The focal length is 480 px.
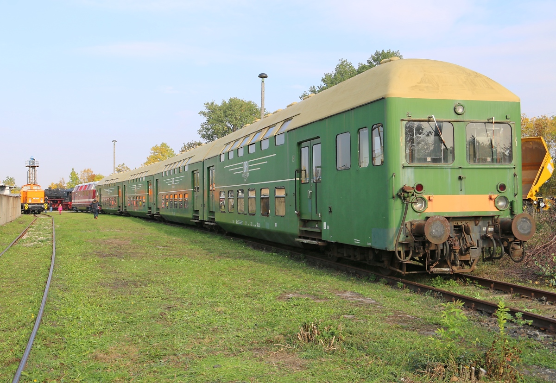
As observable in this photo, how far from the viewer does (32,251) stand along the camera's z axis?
15.3m

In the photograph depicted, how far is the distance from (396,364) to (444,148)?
509 centimetres

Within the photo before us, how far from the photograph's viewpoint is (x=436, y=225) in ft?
26.4

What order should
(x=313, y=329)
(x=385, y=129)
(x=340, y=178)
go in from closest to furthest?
(x=313, y=329) < (x=385, y=129) < (x=340, y=178)

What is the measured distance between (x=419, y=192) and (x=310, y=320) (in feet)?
11.6

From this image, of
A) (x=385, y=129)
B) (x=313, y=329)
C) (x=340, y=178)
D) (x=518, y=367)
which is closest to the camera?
(x=518, y=367)

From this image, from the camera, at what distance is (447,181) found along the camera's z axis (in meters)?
8.70

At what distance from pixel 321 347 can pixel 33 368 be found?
298 cm

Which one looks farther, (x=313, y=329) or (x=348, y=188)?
(x=348, y=188)

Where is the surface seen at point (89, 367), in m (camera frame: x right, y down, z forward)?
(-1.91, 1.78, 4.84)

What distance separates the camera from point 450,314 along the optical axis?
5559 millimetres

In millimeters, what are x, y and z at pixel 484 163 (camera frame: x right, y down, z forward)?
(3848, -526, 8906)

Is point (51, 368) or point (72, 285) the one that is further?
point (72, 285)

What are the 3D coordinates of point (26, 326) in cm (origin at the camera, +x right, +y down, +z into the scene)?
(-340, 183, 648)

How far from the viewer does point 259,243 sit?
16.4 m

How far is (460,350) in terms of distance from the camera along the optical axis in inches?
189

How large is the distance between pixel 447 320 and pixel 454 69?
20.2 ft

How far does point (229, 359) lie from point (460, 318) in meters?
2.41

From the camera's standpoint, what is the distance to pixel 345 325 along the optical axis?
6.04 m

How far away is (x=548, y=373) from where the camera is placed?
4480 mm

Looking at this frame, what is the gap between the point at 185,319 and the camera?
6.69 meters

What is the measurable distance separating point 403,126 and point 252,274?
4.47 metres

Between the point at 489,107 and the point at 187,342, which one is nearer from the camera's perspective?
the point at 187,342
